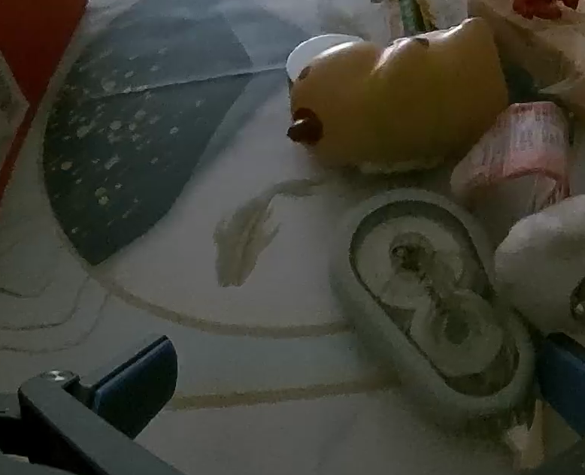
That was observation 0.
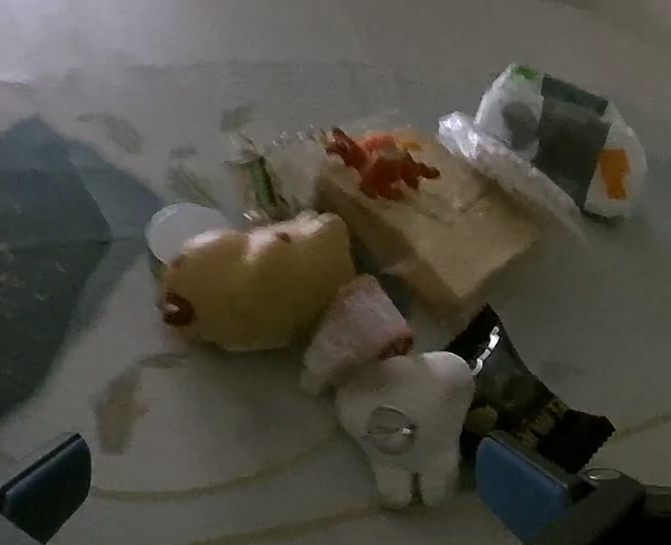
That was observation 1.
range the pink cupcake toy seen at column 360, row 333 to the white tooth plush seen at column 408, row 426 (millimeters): 37
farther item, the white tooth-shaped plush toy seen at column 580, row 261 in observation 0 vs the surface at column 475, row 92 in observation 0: surface at column 475, row 92 in observation 0
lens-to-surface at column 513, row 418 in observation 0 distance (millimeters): 143
